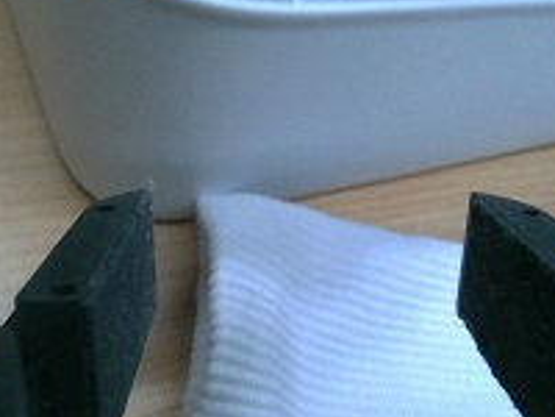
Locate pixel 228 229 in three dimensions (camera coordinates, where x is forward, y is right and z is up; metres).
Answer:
(0.203, -0.017, -0.007)

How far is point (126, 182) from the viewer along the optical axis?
18.9 cm

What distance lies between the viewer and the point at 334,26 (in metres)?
0.152

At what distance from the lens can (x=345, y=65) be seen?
169 millimetres

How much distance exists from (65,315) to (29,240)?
0.447 feet

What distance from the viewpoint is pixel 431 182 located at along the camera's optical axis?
0.282 metres

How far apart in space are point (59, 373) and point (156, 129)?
0.337 feet

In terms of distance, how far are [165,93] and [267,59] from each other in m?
0.028

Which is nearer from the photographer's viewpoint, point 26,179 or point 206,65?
point 206,65

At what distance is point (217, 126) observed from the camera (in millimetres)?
172

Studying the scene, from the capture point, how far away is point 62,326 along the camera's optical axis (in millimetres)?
73

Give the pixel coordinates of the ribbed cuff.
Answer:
[331,357]

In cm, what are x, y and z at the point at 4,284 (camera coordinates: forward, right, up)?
(18.3, -8.5, -2.4)

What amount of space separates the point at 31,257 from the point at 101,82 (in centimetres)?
6.9

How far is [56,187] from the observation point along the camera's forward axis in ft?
0.706

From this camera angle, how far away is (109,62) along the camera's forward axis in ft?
0.500
